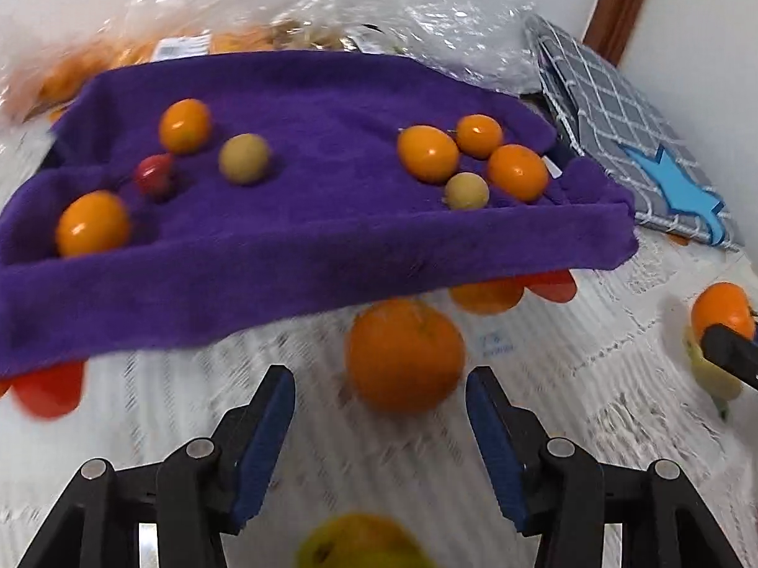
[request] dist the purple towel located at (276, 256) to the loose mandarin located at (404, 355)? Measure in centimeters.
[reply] 5.4 cm
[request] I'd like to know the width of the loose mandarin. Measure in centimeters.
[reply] 4.1 cm
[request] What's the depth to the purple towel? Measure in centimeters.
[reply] 12.8 cm
